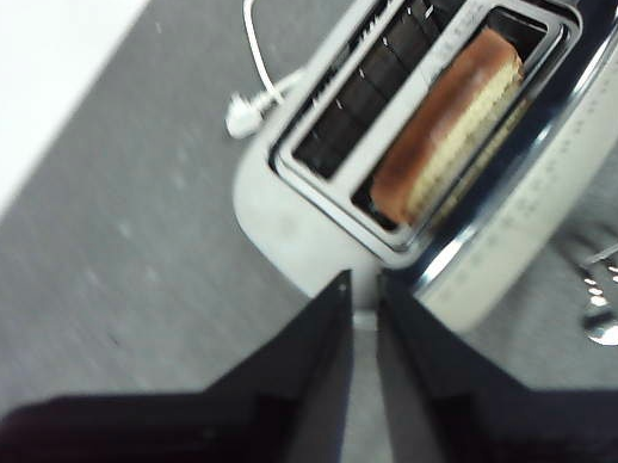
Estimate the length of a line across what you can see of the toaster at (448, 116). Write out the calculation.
Actual span ~ 21.0 cm
Edge pixels: (330, 32), (571, 205)
Span in the image = sqrt((571 - 330)**2 + (205 - 32)**2) = 297 px
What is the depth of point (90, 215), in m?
0.643
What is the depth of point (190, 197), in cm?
59.1
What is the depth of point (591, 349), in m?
0.396
